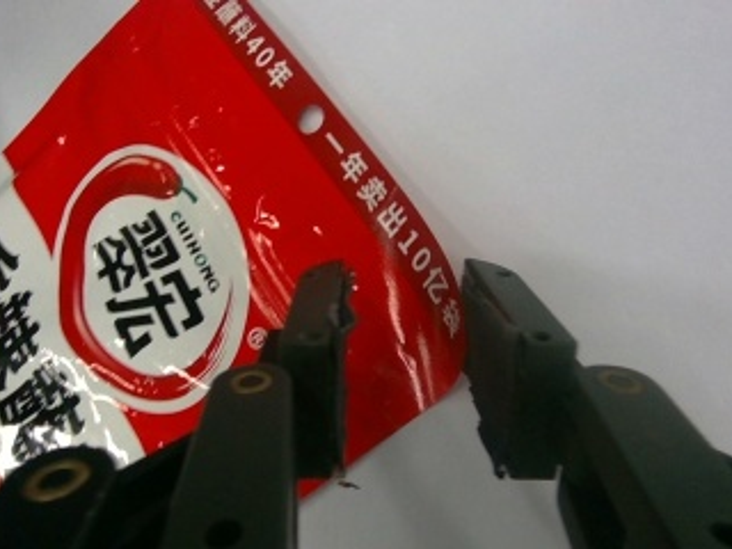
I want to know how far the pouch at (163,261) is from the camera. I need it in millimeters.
142 mm
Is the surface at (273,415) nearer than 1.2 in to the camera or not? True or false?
false
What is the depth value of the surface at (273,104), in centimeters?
14 cm
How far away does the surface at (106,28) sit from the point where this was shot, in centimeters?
17 cm
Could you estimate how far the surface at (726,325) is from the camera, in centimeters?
10 cm
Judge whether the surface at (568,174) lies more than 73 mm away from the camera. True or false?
true
